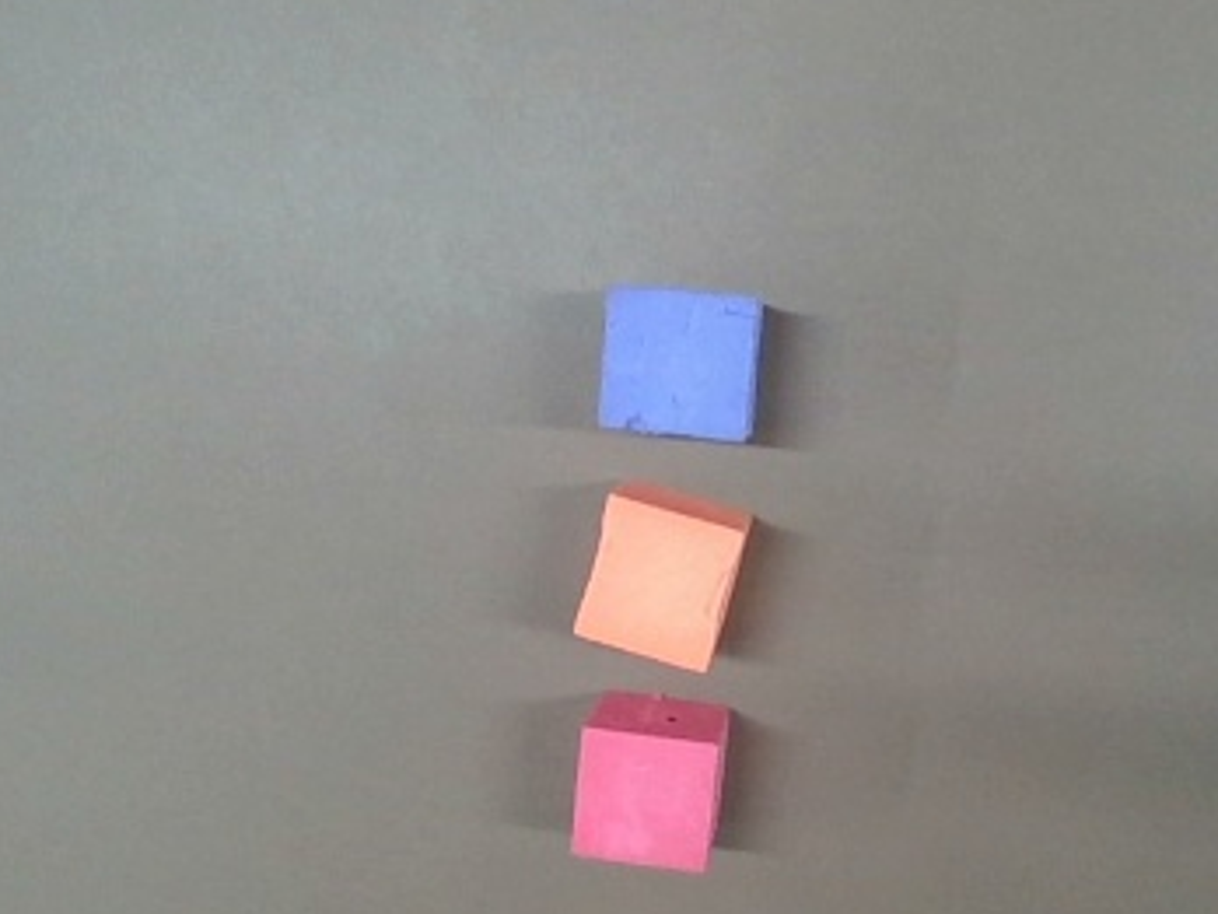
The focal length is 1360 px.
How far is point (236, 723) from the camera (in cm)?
65.3
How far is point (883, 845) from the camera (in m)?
0.645
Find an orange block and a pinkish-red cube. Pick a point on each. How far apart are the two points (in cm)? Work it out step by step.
Orange block: at (666, 558), depth ≈ 57.7 cm
Pinkish-red cube: at (652, 751), depth ≈ 58.3 cm
Gap across the image ≈ 8.3 cm
Depth gap = 58.3 − 57.7 = 0.6 cm
Total distance = √(gap across the image² + depth gap²) = √(8.3² + 0.6²) = 8.3 cm
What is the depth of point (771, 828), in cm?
64.7
